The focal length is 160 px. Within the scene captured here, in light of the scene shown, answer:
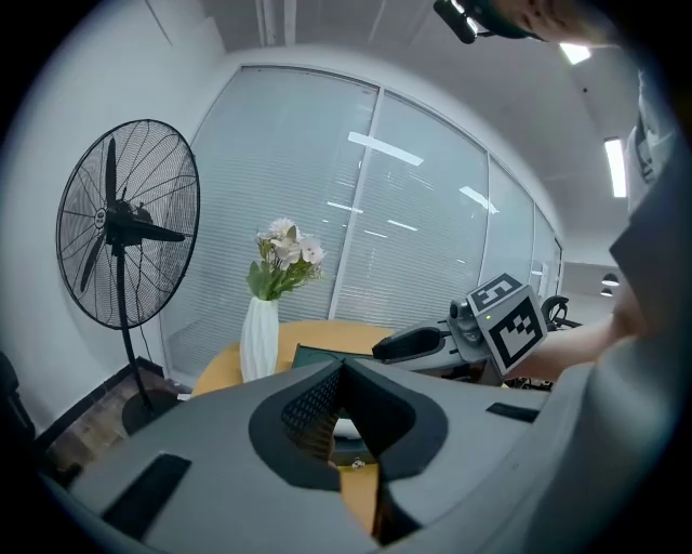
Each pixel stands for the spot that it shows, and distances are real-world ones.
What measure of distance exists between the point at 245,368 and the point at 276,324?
4.27 inches

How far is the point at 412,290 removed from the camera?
975 mm

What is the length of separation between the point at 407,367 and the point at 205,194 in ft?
3.73

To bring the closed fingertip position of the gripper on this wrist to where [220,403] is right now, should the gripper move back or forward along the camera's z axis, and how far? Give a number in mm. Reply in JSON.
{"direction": "back", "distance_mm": 63}

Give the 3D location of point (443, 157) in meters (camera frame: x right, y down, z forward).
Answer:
(0.714, -0.873, 0.929)

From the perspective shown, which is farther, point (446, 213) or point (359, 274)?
point (446, 213)

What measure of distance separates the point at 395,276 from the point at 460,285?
1.846 feet

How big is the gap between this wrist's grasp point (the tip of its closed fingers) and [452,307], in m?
0.15

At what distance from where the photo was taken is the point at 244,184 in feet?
2.38

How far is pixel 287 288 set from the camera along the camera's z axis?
0.28m

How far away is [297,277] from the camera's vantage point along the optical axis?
275 millimetres

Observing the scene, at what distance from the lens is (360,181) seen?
2.754 feet

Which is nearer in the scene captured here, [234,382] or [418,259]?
[234,382]

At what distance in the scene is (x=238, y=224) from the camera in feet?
2.44

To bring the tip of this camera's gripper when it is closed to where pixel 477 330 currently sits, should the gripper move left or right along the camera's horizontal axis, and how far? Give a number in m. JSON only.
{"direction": "right", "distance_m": 0.131}

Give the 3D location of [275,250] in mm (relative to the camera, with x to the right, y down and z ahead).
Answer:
(-119, -44, 259)

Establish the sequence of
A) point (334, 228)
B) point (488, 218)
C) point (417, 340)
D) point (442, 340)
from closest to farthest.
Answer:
point (442, 340) < point (417, 340) < point (334, 228) < point (488, 218)

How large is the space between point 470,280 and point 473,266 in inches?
4.32

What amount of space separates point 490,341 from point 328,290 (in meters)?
0.79

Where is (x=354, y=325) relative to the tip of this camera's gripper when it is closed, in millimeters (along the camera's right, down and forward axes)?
(37, 213, 765)

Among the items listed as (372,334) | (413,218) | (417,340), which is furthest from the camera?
(413,218)

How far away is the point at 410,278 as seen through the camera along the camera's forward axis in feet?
3.16

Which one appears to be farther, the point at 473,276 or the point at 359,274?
the point at 473,276

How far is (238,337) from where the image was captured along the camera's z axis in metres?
0.79

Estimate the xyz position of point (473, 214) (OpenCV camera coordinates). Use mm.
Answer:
(974, -476, 1022)

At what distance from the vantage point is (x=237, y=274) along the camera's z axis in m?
0.77

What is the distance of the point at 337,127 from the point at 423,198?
690 mm
